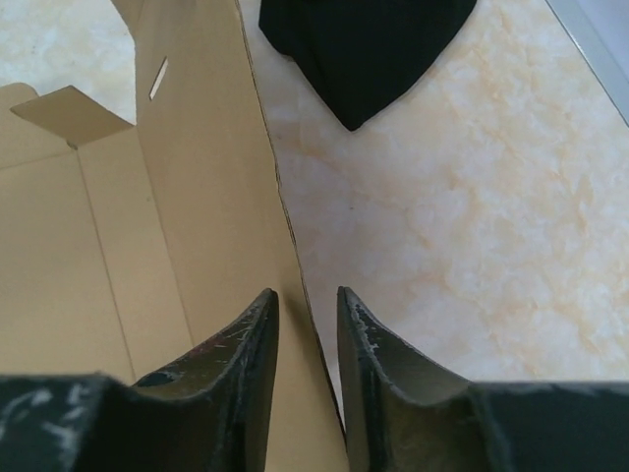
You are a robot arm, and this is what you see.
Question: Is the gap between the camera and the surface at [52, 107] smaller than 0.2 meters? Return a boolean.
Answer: false

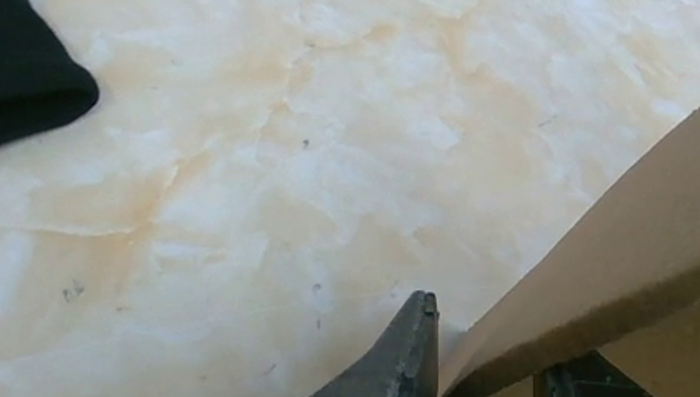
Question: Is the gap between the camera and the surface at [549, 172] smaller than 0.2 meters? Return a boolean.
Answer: false

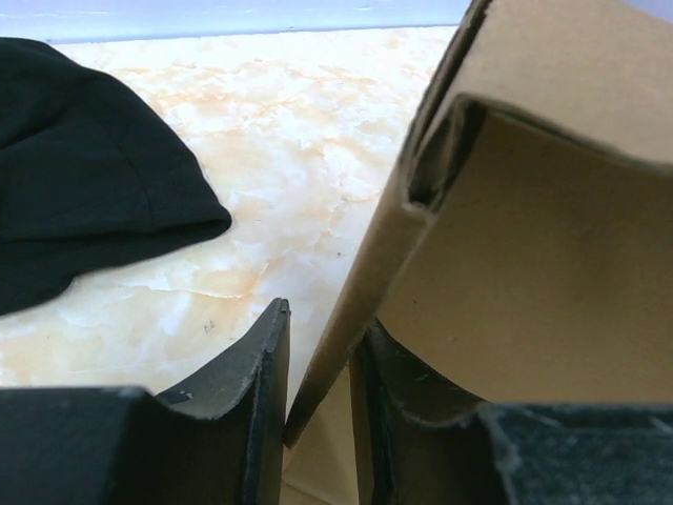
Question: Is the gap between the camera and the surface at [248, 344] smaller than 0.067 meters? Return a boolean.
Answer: false

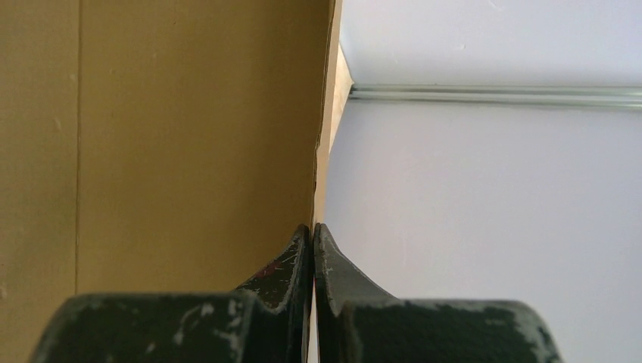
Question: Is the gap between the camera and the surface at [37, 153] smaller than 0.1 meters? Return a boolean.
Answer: false

